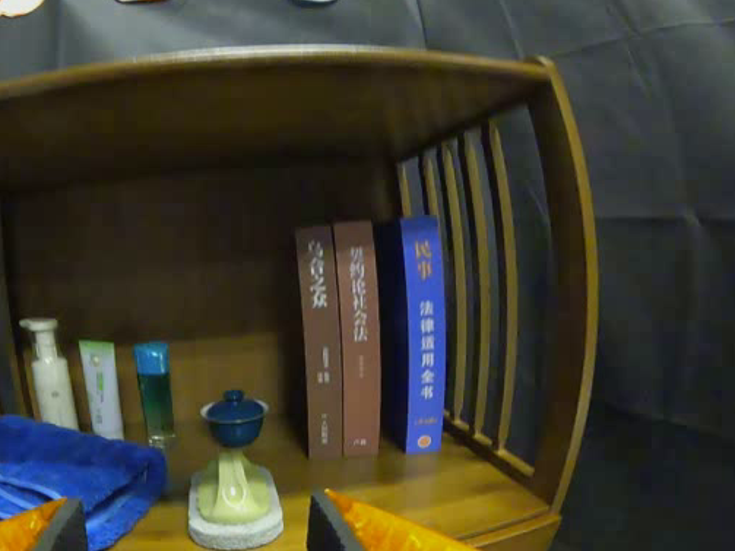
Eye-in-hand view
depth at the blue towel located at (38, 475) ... 271 mm
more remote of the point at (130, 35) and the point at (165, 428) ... the point at (130, 35)
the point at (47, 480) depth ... 267 mm
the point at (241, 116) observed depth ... 362 mm
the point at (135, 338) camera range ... 562 mm
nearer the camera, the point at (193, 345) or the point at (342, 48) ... the point at (342, 48)
